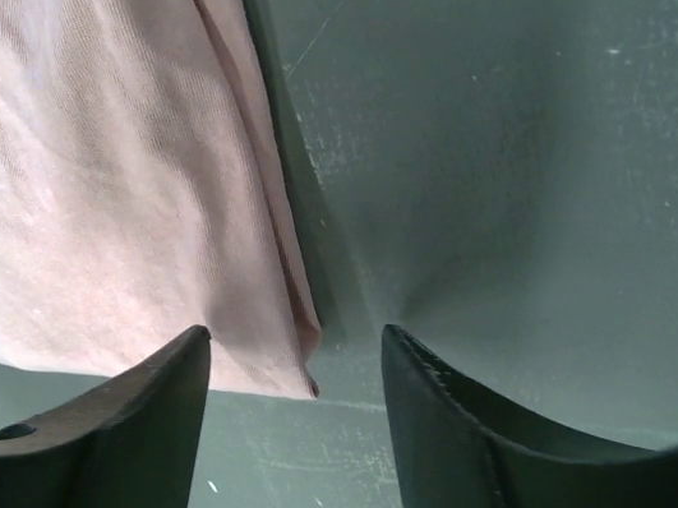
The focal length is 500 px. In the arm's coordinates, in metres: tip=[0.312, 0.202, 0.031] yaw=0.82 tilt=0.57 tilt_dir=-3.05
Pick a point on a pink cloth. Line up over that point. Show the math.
Pink cloth: pixel (93, 204)
Going straight down, the gripper lands at: (295, 335)
Gap right in the picture ≈ -0.054 m
Gap up in the picture ≈ 0.037 m
Picture right, in the arm's axes = (cos(yaw), sin(yaw)) = (cos(0.82), sin(0.82)) = (0.682, 0.731)
Picture up, in the arm's axes = (-sin(yaw), cos(yaw)) = (-0.731, 0.682)
Move = gap right * picture right + gap up * picture up = -0.054 * (0.682, 0.731) + 0.037 * (-0.731, 0.682) = (-0.064, -0.014) m
New position = tip + move = (0.312, 0.202) + (-0.064, -0.014) = (0.248, 0.188) m
Length of the move = sqrt((-0.064)^2 + (-0.014)^2) = 0.066 m
Lined up already (within 0.02 m)? 0.066 >= 0.02, so no
